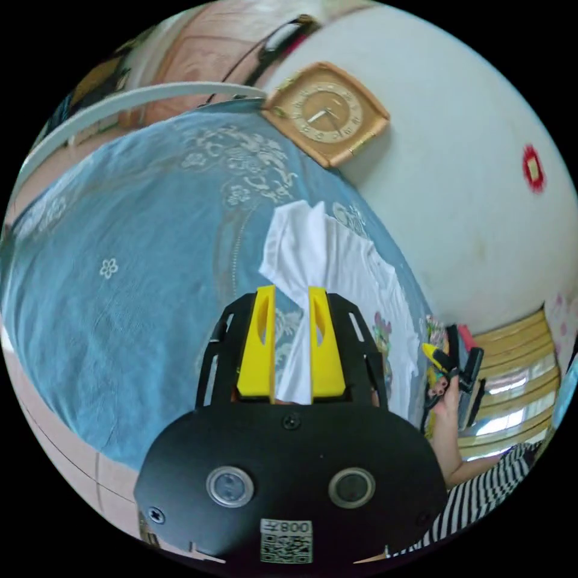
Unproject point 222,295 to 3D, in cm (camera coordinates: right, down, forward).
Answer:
(-10.0, 0.1, 23.4)

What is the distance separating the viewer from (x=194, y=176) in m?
0.26

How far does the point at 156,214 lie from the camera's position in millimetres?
199

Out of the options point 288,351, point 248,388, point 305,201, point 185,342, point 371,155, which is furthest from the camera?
point 371,155

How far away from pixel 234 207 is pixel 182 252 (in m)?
0.14

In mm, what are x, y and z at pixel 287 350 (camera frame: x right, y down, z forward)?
(-7, 86, 258)

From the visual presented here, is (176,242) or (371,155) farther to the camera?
(371,155)

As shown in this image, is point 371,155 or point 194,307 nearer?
point 194,307

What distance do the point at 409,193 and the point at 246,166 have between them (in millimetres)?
775

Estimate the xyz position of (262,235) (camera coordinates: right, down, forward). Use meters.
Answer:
(-0.055, -0.114, 0.309)

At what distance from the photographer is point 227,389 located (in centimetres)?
6.0

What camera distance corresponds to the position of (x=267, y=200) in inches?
13.64

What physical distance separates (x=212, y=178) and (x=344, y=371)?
1.288 ft

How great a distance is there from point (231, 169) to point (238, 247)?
0.722 ft

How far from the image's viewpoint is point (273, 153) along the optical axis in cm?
42.9

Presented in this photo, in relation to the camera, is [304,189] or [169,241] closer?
[169,241]

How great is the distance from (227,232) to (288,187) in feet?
0.83

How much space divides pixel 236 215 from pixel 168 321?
0.22 meters

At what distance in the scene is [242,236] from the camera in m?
0.28

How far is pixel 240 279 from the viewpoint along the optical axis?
257 millimetres

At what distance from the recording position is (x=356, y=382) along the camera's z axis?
64mm

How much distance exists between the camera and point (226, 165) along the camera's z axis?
308 mm

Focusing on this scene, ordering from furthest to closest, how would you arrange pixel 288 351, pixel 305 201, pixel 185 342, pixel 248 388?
pixel 305 201, pixel 288 351, pixel 185 342, pixel 248 388
